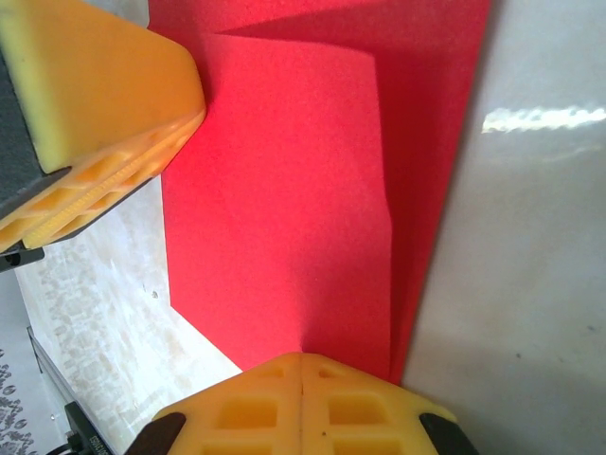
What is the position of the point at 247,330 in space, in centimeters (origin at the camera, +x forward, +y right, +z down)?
(10.3, -1.5, 2.7)

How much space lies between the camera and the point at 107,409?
27.0cm

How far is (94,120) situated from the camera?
6.2cm

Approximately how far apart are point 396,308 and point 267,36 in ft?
0.186

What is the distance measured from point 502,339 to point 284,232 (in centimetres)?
4.6

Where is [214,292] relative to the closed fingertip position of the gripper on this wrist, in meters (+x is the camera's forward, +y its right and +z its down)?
(0.017, -0.027, -0.017)

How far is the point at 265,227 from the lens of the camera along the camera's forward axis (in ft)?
0.283

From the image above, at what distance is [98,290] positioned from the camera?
208 mm

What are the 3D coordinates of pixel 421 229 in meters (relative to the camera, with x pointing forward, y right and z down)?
(0.061, 0.019, 0.000)

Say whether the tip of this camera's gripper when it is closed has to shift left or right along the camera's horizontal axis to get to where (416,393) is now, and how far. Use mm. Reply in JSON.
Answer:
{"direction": "right", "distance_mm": 21}

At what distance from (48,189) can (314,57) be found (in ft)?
0.169

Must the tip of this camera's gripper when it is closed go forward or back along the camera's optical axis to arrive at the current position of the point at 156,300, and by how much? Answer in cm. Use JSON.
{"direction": "forward", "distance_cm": 5.7}

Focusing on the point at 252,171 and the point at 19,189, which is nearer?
the point at 19,189

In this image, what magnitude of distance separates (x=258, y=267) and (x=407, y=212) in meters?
0.044

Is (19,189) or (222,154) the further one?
(222,154)

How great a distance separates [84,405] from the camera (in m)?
0.335

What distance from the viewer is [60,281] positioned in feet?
0.906

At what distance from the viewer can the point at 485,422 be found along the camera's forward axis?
0.202 feet

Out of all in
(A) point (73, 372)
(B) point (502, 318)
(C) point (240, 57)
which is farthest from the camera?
(A) point (73, 372)

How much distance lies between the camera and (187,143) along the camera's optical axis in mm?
98

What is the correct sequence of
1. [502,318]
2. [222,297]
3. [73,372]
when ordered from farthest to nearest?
[73,372] > [222,297] > [502,318]

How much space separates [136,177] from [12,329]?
1.845ft

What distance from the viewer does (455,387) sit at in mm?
64

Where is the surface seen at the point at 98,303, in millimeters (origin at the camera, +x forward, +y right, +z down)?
(216, -120, 42)

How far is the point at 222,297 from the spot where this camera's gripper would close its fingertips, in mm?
32

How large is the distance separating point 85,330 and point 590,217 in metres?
0.292

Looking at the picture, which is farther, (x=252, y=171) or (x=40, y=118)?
(x=252, y=171)
